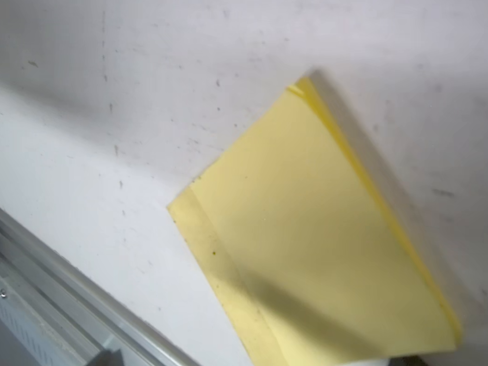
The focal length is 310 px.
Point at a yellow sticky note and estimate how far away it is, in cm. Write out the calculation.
Position in the image: (325, 289)
Opposite edges: (234, 143), (365, 358)
Size in the image = √((365 - 234)² + (358 - 143)²) = 252 px
True size ≈ 7.7 cm
Distance = focal length · true size / size in the image = 310 · 7.7 / 252 = 9.5 cm
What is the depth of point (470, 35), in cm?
6.6
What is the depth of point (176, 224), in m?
0.13
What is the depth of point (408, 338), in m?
0.09
